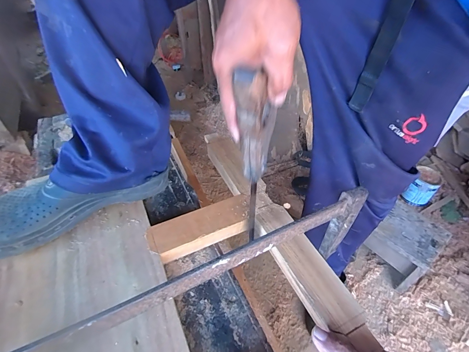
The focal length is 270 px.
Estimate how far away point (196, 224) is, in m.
0.399
